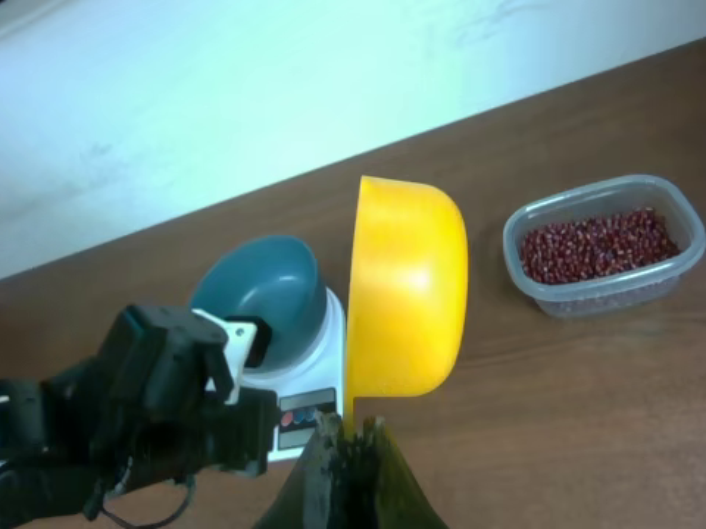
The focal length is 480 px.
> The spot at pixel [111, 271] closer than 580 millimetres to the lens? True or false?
false
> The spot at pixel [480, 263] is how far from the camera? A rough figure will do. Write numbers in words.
five hundred fifty-eight millimetres
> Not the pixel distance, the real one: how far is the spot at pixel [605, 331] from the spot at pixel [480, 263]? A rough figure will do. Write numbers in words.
one hundred fifty-five millimetres
